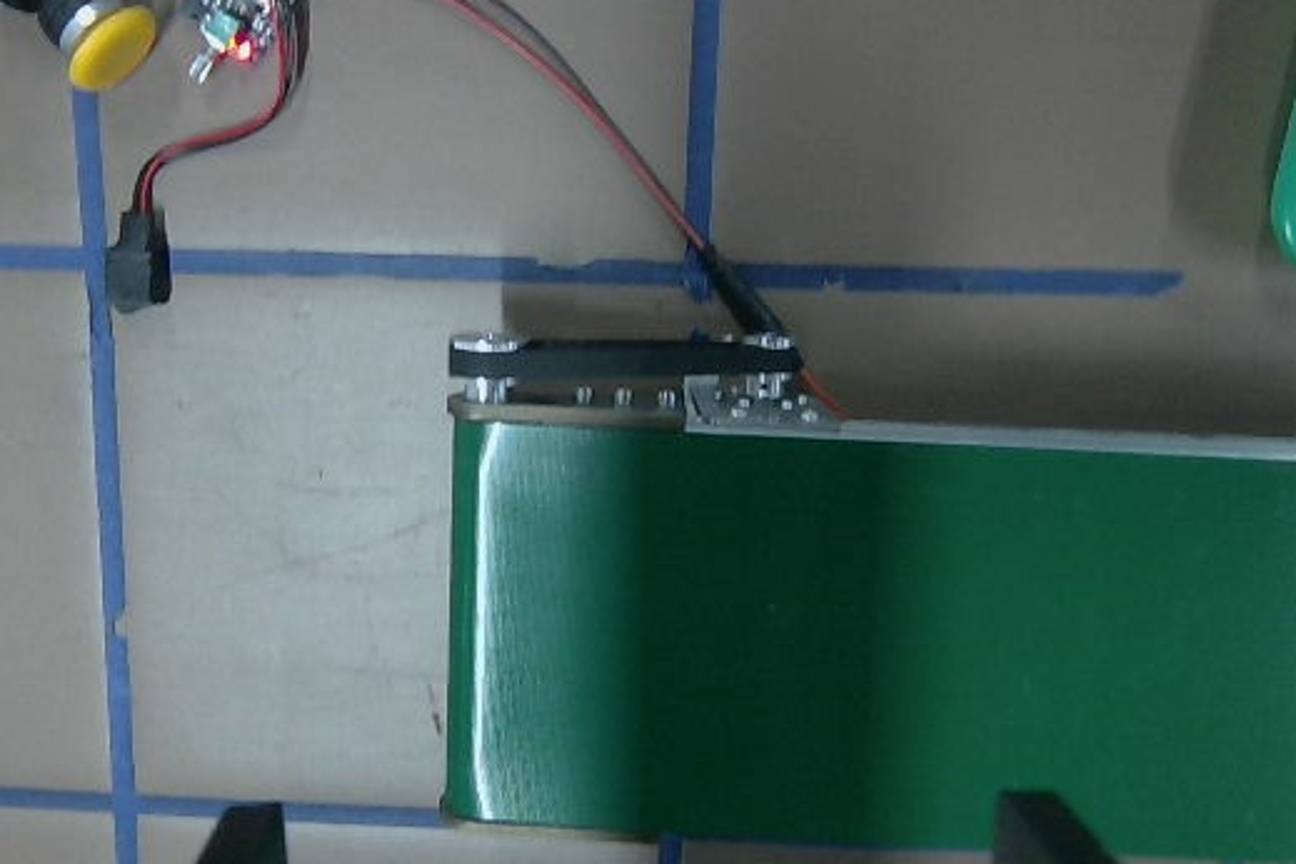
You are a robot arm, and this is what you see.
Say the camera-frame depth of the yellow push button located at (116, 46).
0.421 meters

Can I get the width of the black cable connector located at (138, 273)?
0.023 meters

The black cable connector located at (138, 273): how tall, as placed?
0.016 meters

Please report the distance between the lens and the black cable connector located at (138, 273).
0.447 meters

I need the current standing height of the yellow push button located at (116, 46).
0.033 meters

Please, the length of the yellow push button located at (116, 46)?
0.038 meters

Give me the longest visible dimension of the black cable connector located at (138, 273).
0.038 meters

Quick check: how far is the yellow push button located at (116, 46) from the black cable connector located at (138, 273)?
0.084 meters

